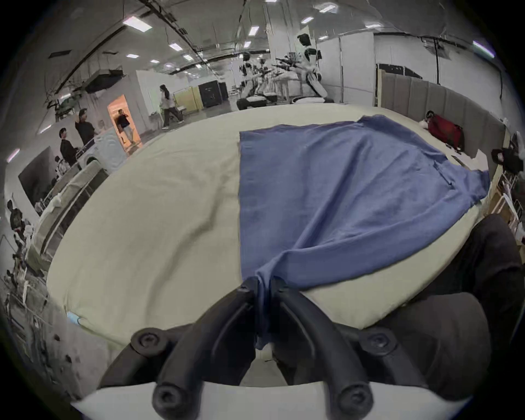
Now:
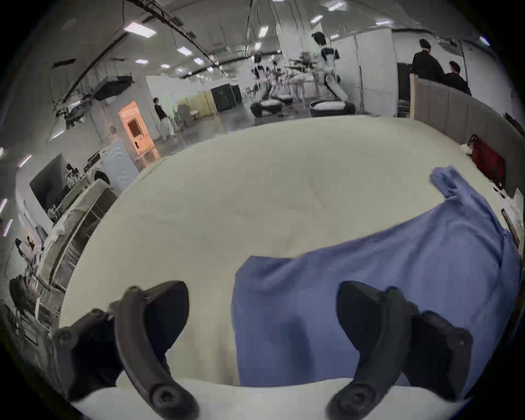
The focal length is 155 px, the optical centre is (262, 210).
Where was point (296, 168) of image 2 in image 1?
[268, 123]
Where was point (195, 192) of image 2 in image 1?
[200, 138]
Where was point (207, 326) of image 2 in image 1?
[212, 170]
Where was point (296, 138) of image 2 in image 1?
[272, 113]
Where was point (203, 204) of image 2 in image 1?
[206, 140]
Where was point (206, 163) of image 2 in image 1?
[205, 128]
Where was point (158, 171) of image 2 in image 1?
[161, 140]
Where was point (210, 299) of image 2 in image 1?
[214, 162]
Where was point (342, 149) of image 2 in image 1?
[302, 116]
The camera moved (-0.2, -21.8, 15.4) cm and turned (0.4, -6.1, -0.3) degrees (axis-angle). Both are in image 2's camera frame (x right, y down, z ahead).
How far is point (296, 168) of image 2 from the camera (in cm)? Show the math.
Same point in image 1: (268, 123)
Lens distortion: too large to triangulate
Estimated depth ≈ 35.7 cm
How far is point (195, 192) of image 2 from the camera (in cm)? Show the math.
Same point in image 1: (200, 138)
Lens distortion: too large to triangulate
Estimated depth ≈ 37.6 cm
